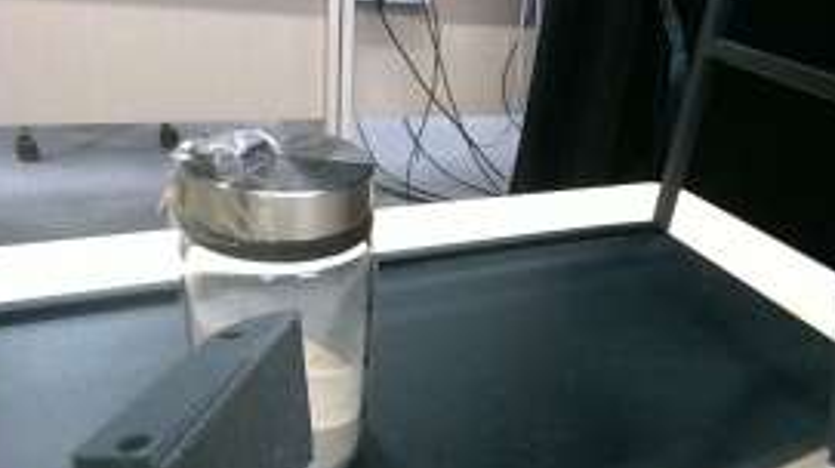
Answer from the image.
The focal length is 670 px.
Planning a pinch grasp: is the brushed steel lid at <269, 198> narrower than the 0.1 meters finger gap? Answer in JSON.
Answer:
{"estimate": true}
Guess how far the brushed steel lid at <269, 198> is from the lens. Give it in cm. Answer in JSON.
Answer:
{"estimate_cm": 17.0}
